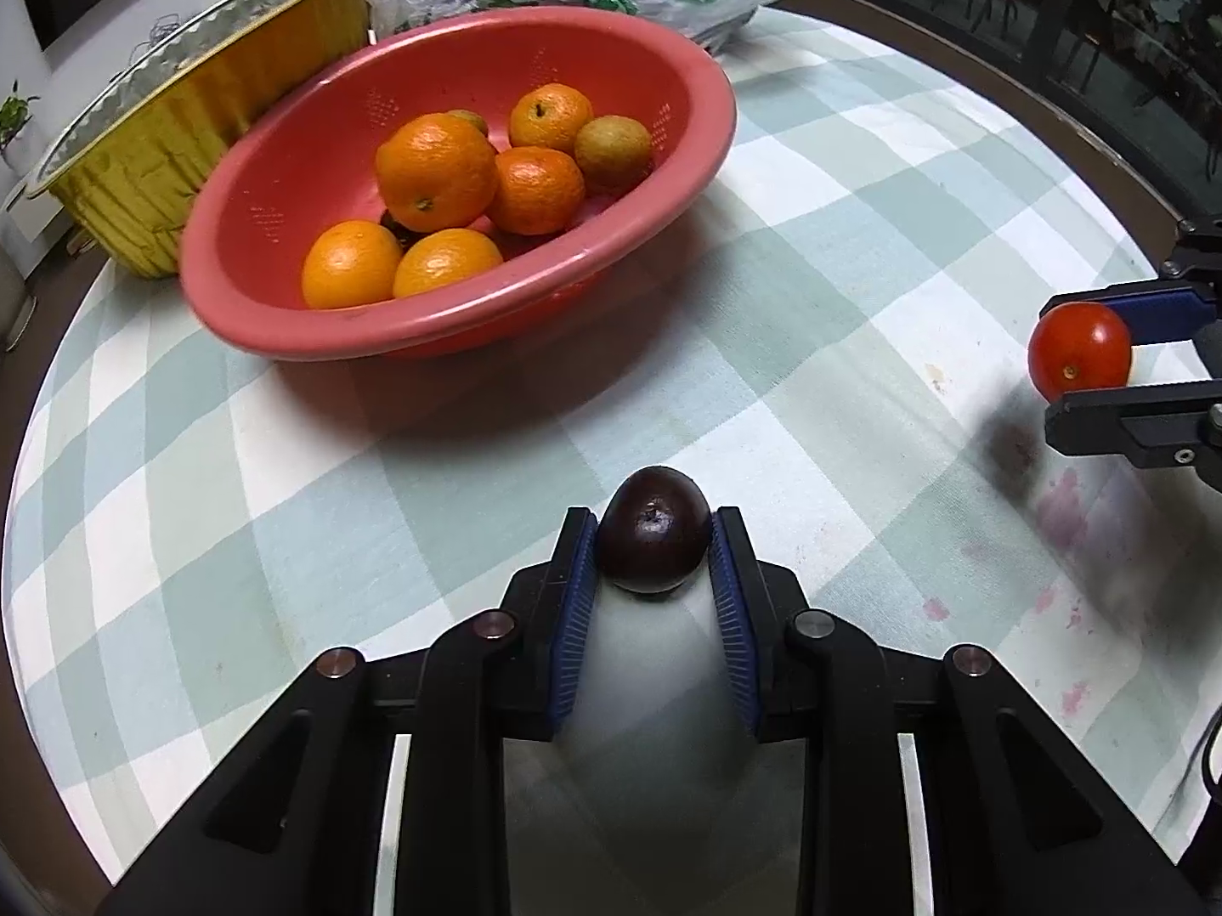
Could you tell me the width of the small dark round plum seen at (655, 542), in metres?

Approximately 0.025 metres.

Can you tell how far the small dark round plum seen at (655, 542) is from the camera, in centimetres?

About 10.7 centimetres.

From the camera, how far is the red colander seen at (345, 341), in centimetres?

Depth: 9.7 centimetres.

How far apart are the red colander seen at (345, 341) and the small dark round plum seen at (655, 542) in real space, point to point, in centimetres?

roughly 7.8 centimetres

